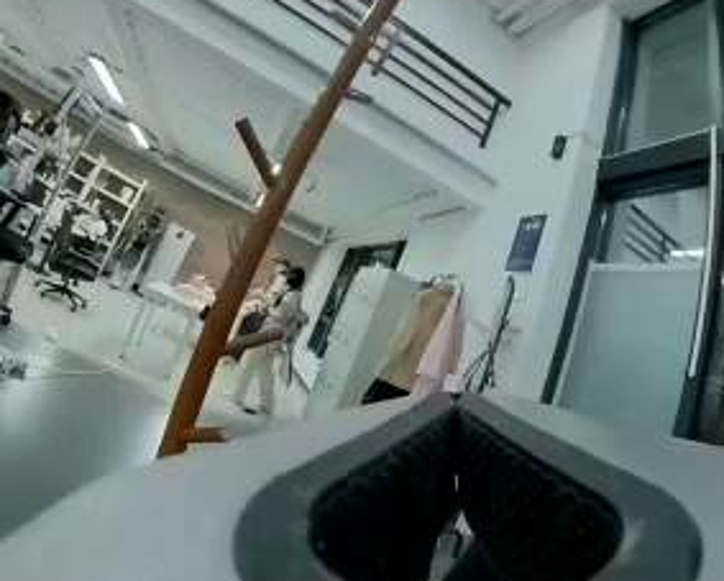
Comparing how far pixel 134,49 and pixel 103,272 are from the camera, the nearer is pixel 134,49.
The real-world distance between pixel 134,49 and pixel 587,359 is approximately 5.36 m.
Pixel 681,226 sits 2.08 m from the camera.
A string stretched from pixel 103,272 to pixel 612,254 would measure 6.81 m.
